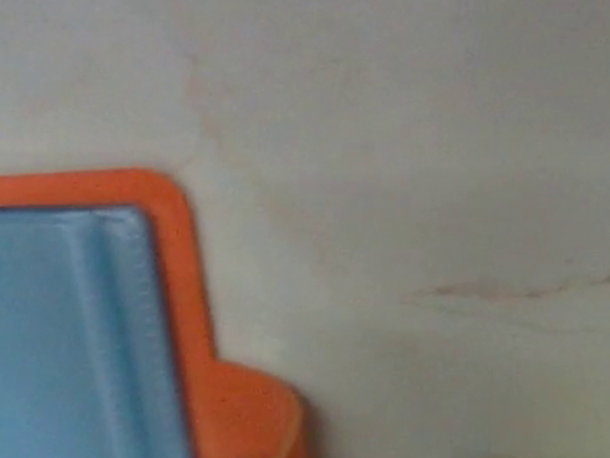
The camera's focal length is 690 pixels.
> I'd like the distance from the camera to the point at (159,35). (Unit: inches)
3.7 inches
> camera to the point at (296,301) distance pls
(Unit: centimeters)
9.8 centimeters
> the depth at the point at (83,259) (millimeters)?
106 millimeters
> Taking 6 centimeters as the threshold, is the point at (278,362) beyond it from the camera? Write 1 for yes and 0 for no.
1
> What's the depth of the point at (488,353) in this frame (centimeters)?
9.0 centimeters
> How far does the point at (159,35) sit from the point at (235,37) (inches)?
0.4 inches
